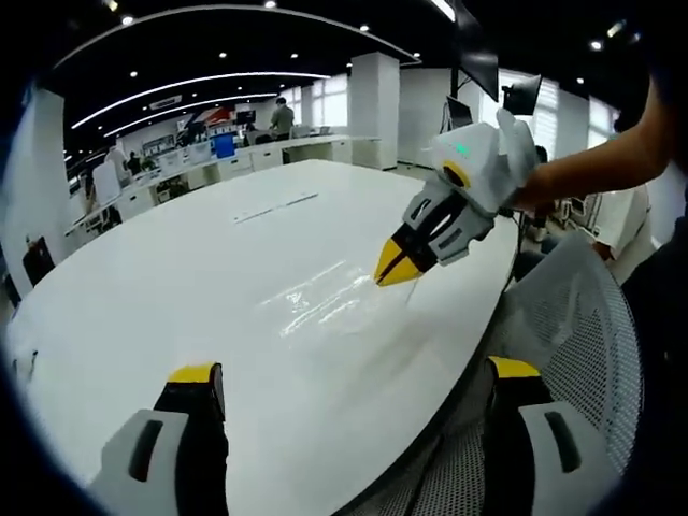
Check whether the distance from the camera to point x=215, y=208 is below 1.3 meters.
yes

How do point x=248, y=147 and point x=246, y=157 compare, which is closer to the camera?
point x=246, y=157

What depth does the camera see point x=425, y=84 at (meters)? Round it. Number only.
3.6

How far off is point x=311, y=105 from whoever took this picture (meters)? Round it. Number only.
4.9

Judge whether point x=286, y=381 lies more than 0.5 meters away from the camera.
no

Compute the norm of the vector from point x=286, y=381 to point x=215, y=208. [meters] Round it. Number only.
0.7

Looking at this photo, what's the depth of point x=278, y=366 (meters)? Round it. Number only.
0.2

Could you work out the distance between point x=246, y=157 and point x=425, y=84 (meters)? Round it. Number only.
4.0

